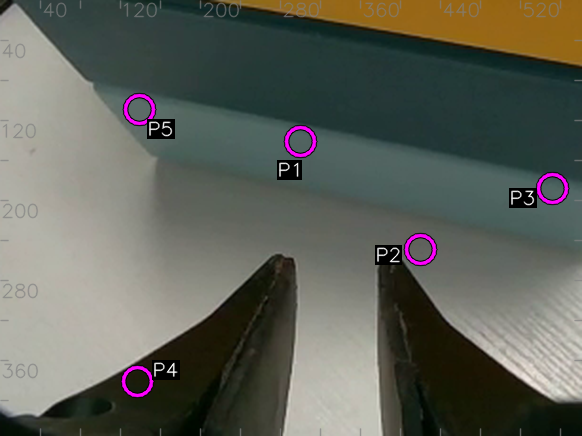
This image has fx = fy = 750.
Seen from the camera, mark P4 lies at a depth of 87 millimeters.
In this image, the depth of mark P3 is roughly 282 millimeters.
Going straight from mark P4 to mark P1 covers 234 millimeters.
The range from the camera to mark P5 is 332 millimeters.
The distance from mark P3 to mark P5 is 179 millimeters.
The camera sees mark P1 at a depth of 315 millimeters.
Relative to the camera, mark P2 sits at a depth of 361 millimeters.
